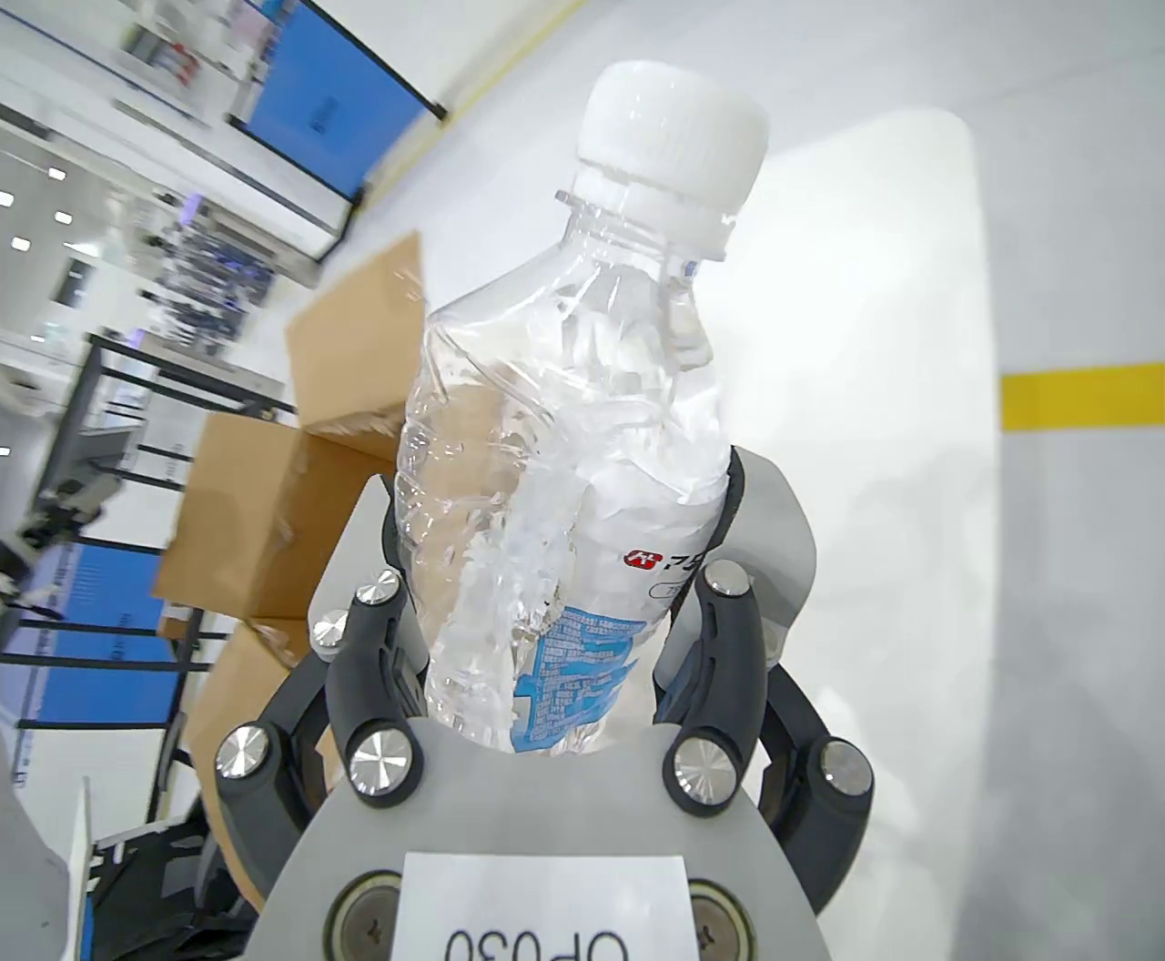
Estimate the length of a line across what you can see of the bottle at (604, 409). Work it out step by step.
Physical size: about 6.5 cm
Endpoints: (414, 388), (721, 422)
Apparent size = sqrt((721 - 414)^2 + (422 - 388)^2) = 309 px
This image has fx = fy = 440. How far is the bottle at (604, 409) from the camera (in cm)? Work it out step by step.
Distance from the camera = focal length * physical size / apparent size = 440 * 6.5 / 309 = 9.3 cm
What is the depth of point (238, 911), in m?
0.912
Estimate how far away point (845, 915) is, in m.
0.198
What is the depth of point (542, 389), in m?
0.083
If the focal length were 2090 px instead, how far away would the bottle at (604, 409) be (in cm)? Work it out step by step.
Distance from the camera = focal length * physical size / apparent size = 2090 * 6.5 / 309 = 44.0 cm
